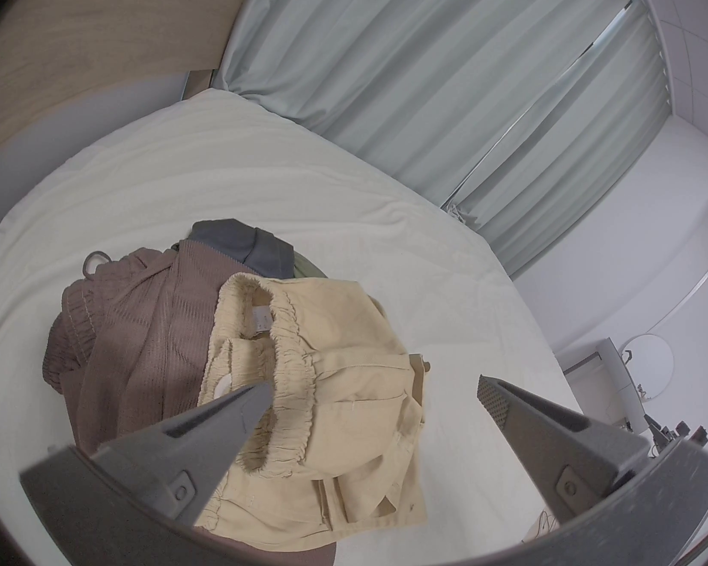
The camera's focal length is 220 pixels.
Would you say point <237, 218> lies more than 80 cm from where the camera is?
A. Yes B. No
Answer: B.
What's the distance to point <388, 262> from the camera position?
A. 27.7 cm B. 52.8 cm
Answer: B.
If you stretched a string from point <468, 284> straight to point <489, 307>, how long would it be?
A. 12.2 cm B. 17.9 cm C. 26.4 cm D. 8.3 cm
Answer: A.
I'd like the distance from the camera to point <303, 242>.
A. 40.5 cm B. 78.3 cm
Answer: A.
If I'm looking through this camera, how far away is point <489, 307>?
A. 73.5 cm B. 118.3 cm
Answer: A.
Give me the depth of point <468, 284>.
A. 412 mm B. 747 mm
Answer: B.
